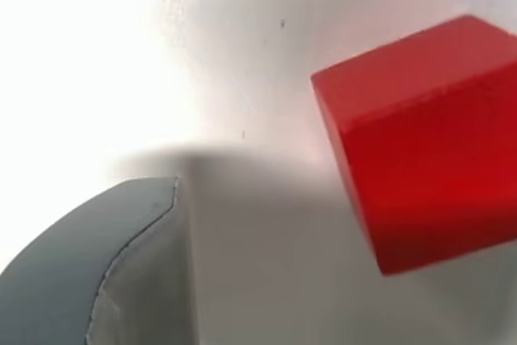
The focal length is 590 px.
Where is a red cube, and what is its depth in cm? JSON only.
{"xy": [440, 117], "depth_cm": 11.5}
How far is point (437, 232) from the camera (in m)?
0.127
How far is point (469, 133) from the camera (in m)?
0.116
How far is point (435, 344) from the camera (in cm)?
19.5
